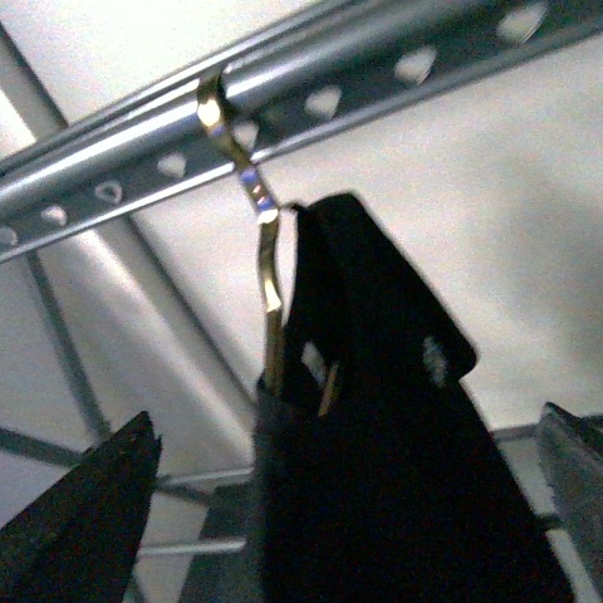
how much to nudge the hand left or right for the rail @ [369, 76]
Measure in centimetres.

3.1 centimetres right

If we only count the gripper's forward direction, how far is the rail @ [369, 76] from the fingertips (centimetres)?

roughly 21.5 centimetres

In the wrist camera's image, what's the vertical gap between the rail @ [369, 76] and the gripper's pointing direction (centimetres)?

4.4 centimetres up

